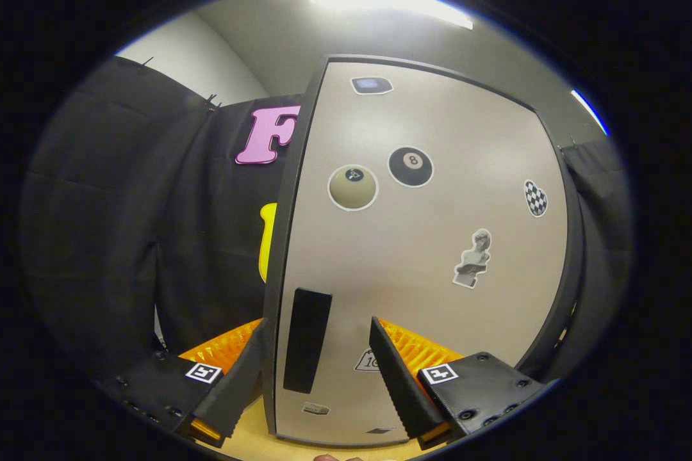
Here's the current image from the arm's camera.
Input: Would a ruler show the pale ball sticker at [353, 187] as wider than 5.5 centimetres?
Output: no
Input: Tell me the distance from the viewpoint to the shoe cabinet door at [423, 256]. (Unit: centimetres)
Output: 16.7 centimetres
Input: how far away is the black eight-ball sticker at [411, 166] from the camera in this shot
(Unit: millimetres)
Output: 172 millimetres
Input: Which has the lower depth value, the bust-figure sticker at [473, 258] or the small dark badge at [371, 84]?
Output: the bust-figure sticker
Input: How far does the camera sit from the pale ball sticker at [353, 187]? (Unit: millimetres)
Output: 180 millimetres
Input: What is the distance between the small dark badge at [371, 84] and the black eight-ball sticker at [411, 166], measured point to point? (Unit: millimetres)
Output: 141 millimetres
